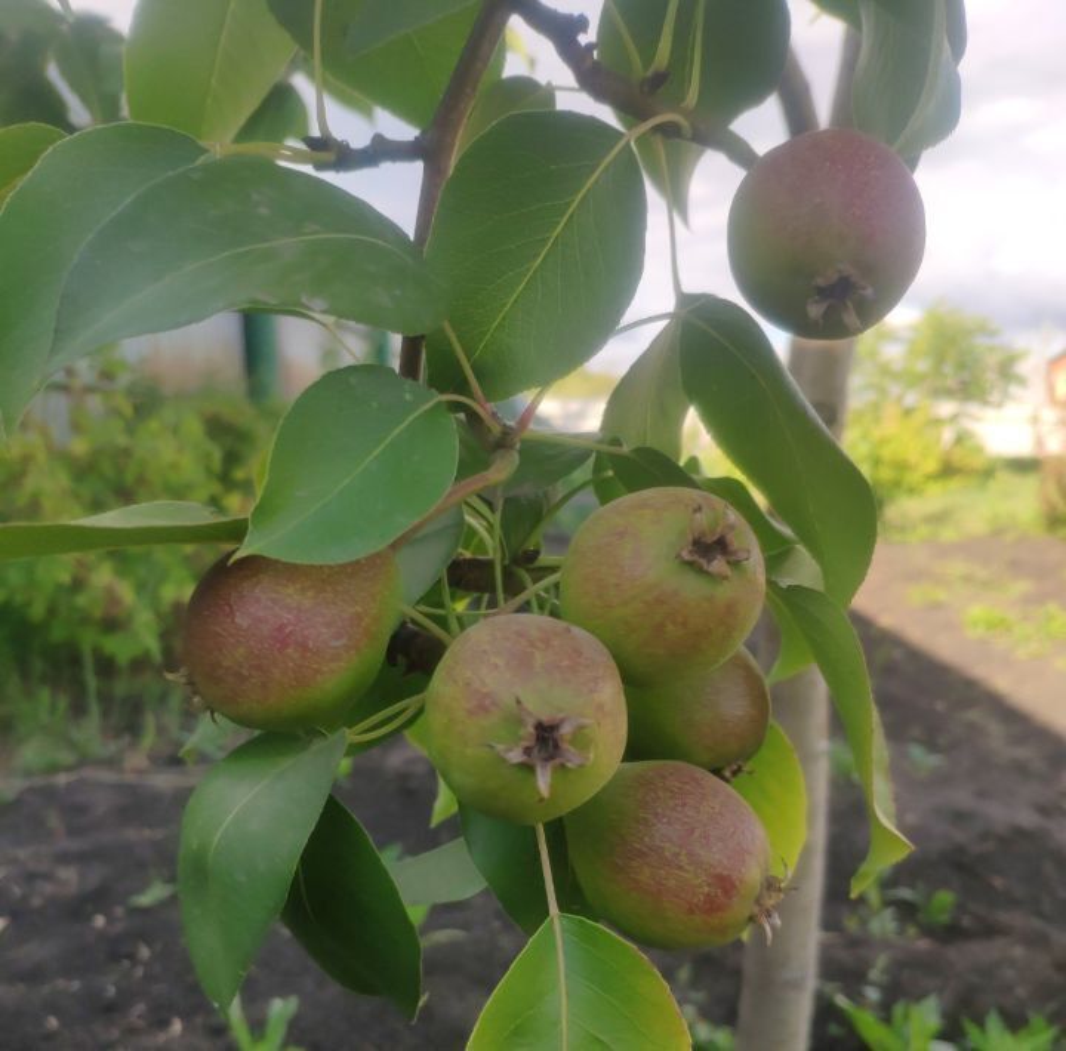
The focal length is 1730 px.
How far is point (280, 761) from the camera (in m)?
0.36
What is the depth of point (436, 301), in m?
0.36
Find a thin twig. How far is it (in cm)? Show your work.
Location: (465, 490)
Opposite edges: (390, 546), (517, 453)
Size in pixels = √((517 - 390)² + (546 - 453)²) = 157 px
Physical size ≈ 3.4 cm
Distance from the camera = focal length · physical size / size in pixels = 1730 · 3.4 / 157 = 37.5 cm
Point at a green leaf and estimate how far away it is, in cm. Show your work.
Location: (242, 258)
Opposite edges: (70, 273), (413, 249)
Size in pixels = √((413 - 70)² + (273 - 249)²) = 344 px
Physical size ≈ 6.8 cm
Distance from the camera = focal length · physical size / size in pixels = 1730 · 6.8 / 344 = 34.2 cm
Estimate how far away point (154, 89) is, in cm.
50.0
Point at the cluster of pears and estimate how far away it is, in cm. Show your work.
Location: (554, 702)
Opposite edges: (199, 591), (749, 755)
Size in pixels = √((749 - 199)² + (755 - 591)²) = 574 px
Physical size ≈ 11.8 cm
Distance from the camera = focal length · physical size / size in pixels = 1730 · 11.8 / 574 = 35.6 cm
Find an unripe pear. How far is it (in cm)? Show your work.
Location: (289, 638)
Opposite edges: (185, 668), (399, 606)
Size in pixels = √((399 - 185)² + (668 - 606)²) = 223 px
Physical size ≈ 4.5 cm
Distance from the camera = focal length · physical size / size in pixels = 1730 · 4.5 / 223 = 34.9 cm
